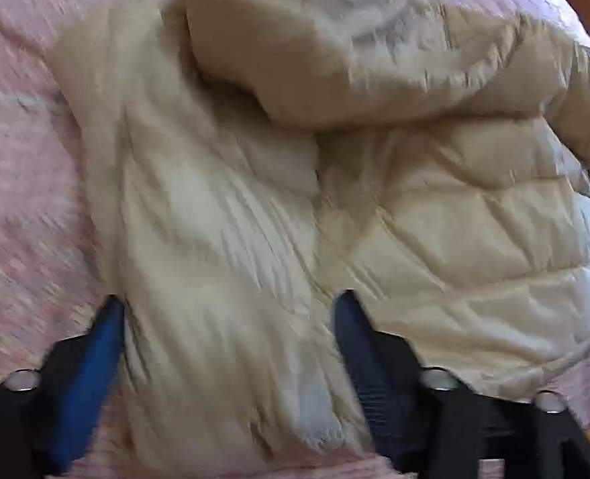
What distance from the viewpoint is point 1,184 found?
0.166 m

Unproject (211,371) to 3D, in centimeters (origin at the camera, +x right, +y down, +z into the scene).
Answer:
(-2.7, 4.6, 13.2)

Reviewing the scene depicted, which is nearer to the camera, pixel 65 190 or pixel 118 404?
pixel 118 404

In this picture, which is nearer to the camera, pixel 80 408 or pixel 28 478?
pixel 28 478

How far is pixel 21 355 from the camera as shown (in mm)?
144

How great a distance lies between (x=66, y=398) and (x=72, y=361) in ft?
0.040

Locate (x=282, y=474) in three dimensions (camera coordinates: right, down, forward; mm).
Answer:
(-2, 112, 171)

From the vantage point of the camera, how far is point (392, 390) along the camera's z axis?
0.078 meters

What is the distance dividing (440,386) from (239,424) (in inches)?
3.30

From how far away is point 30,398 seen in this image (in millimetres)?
62

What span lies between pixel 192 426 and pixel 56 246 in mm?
106

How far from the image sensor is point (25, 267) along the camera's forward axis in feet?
0.518

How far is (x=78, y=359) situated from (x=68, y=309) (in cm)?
9.9

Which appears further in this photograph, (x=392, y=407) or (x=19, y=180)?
(x=19, y=180)

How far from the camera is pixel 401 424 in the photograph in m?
0.070

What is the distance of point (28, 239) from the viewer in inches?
6.42

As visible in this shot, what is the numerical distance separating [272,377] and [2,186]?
0.527ft

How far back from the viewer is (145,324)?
0.128m

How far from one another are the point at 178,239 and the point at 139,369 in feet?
0.158

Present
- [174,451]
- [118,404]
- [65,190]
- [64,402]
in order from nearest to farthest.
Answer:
[64,402]
[174,451]
[118,404]
[65,190]

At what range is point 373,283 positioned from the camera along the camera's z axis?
0.550ft

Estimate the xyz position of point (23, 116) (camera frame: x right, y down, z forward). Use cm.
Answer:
(-15.2, -6.8, 18.5)

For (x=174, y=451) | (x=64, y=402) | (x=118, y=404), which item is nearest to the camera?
(x=64, y=402)
